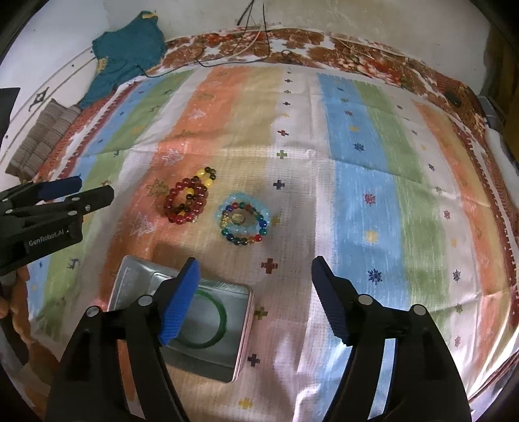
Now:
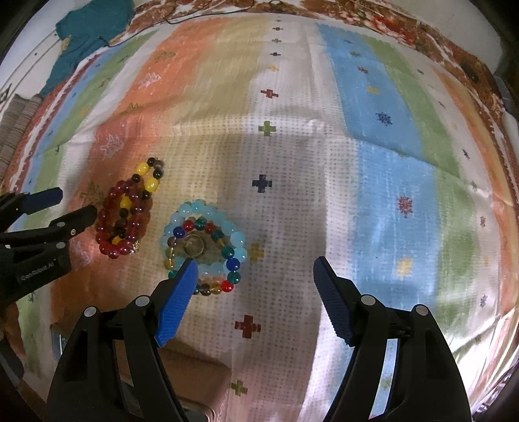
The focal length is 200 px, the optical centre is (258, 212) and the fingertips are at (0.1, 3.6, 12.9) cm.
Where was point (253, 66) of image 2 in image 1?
[272, 112]
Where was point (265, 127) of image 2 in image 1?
[281, 153]
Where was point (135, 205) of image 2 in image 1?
[198, 193]
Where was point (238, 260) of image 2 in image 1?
[265, 223]
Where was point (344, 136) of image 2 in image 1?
[328, 159]
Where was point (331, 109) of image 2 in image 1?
[322, 142]
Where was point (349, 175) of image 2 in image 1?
[330, 180]
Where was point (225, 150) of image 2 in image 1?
[257, 166]
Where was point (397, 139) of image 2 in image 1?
[367, 159]
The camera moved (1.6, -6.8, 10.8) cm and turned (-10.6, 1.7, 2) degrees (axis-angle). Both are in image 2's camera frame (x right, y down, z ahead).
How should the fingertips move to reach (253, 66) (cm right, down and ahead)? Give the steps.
In image 1: (272, 112)
Lens distortion: too large to triangulate
Estimated depth ≈ 21.7 cm
Right of the camera ≈ -0.7 cm
Down from the camera ≈ -19.7 cm
From the fingertips = (right, down, depth) - fingertips = (-0.7, -19.7, 21.7) - (0.1, 3.6, 12.9) = (-0.8, -23.3, 8.8) cm
Is that point where the fingertips would close? no
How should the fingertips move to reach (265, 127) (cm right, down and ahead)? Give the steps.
In image 1: (281, 153)
Lens distortion: too large to triangulate
Estimated depth ≈ 17.8 cm
Right of the camera ≈ 0.7 cm
Down from the camera ≈ -8.1 cm
From the fingertips = (right, down, depth) - fingertips = (0.7, -8.1, 17.8) - (0.1, 3.6, 12.9) = (0.6, -11.7, 4.9) cm
Is that point where the fingertips would close? no
